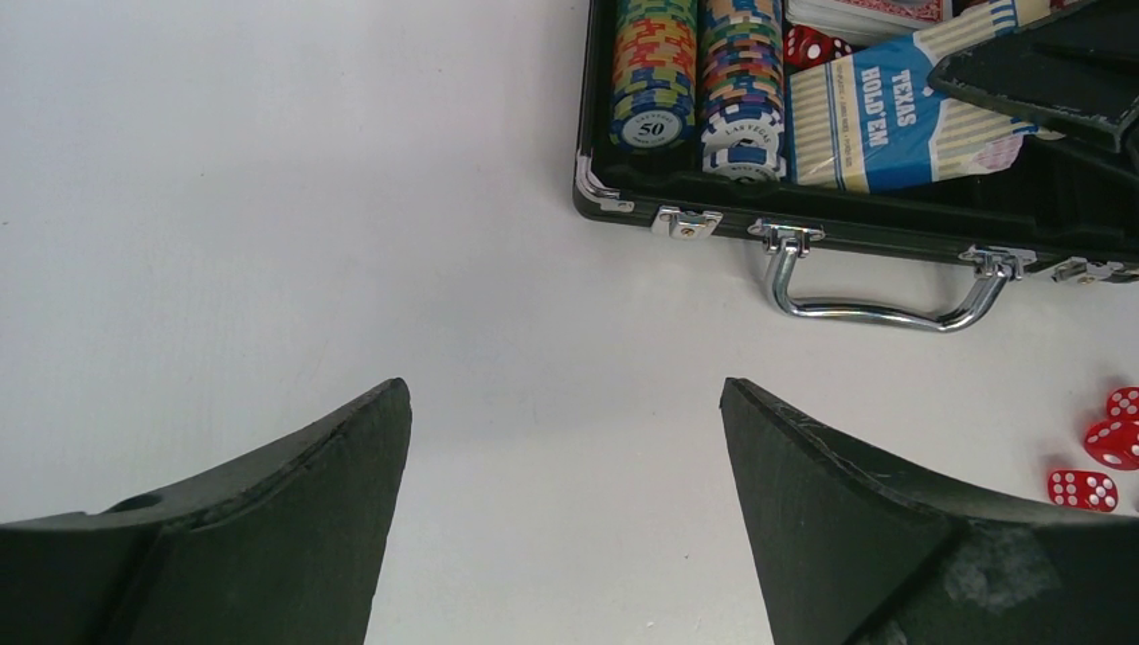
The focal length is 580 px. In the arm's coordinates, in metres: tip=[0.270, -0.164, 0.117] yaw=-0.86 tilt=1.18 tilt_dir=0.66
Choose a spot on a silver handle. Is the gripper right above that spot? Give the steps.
Silver handle: pixel (789, 241)
Going straight down, the gripper lands at: (538, 438)
Gap right in the image ≈ 0.109 m
Gap up in the image ≈ 0.084 m
Image right, in the arm's axes = (cos(yaw), sin(yaw)) = (cos(-0.86), sin(-0.86)) = (0.652, -0.758)
Image up, in the arm's axes = (-sin(yaw), cos(yaw)) = (0.758, 0.652)
Move = gap right × image right + gap up × image up = 0.109 × (0.652, -0.758) + 0.084 × (0.758, 0.652) = (0.135, -0.028) m
Goal = tip + move = (0.270, -0.164) + (0.135, -0.028) = (0.405, -0.192) m
Length of the move = √(0.135² + (-0.028)²) = 0.138 m
Lined up (within 0.02 m)? 0.138 ≥ 0.02, so no
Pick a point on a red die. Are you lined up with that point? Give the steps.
Red die: pixel (1081, 489)
Going straight down, the gripper lands at: (538, 438)
Gap right in the image ≈ 0.249 m
Gap up in the image ≈ -0.023 m
Image right, in the arm's axes = (cos(yaw), sin(yaw)) = (cos(-0.86), sin(-0.86)) = (0.652, -0.758)
Image up, in the arm's axes = (-sin(yaw), cos(yaw)) = (0.758, 0.652)
Move = gap right × image right + gap up × image up = 0.249 × (0.652, -0.758) + (-0.023) × (0.758, 0.652) = (0.145, -0.204) m
Goal = tip + move = (0.270, -0.164) + (0.145, -0.204) = (0.415, -0.368) m
Length of the move = √(0.145² + (-0.204)²) = 0.250 m
Lined up (within 0.02 m)? 0.250 ≥ 0.02, so no
